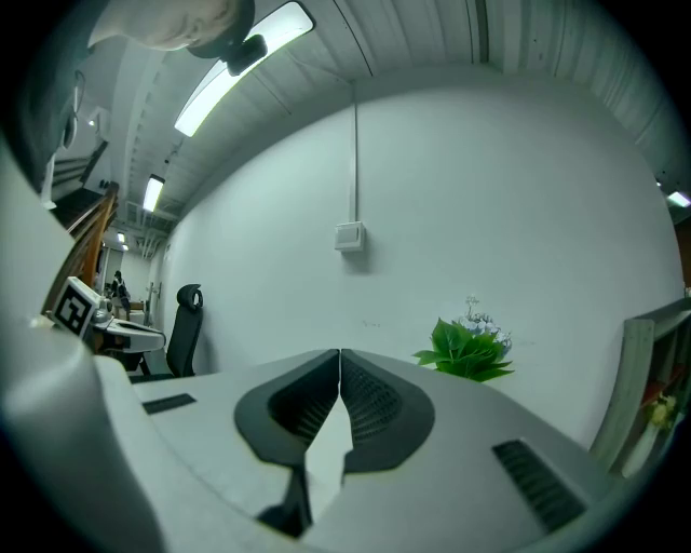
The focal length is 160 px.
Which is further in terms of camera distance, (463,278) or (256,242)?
(256,242)

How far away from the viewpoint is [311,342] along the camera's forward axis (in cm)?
54.2

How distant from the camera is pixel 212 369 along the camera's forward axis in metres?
0.84

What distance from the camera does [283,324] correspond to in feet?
2.00

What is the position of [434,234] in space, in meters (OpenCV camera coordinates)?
(0.257, -0.111, 0.431)

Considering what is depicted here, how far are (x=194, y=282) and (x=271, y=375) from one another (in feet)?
5.60

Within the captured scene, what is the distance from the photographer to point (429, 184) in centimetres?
45.5

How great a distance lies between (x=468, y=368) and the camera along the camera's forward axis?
216 mm

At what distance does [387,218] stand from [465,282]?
0.30 meters

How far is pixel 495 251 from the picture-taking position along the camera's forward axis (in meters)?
0.35

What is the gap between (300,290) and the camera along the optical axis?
599 millimetres

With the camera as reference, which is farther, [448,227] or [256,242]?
[256,242]

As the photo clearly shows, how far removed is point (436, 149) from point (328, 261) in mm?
570

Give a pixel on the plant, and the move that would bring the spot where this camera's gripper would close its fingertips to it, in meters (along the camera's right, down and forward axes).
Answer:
(466, 351), offset (0.211, 0.079, 0.115)

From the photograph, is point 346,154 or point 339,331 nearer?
point 339,331

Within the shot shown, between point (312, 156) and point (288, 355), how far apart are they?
93.3 cm

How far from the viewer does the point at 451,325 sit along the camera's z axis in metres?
0.29

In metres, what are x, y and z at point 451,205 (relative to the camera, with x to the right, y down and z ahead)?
(0.318, -0.202, 0.418)
